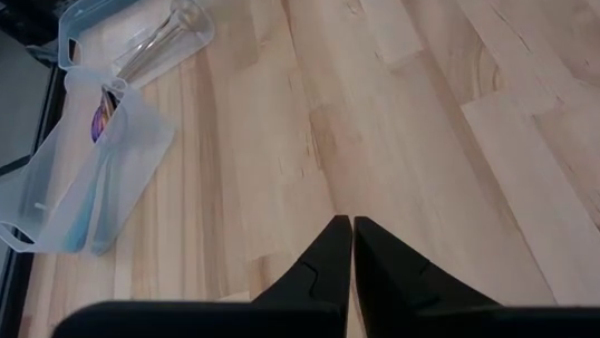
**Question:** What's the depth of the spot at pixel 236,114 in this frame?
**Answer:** 43.1 centimeters.

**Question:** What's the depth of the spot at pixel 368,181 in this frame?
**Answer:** 32.7 centimeters.

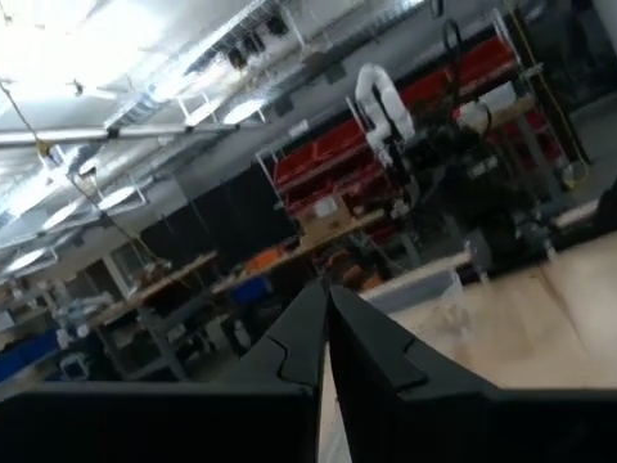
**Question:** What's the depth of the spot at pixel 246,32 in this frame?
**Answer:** 406.4 centimeters.

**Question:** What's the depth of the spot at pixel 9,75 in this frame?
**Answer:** 317.6 centimeters.

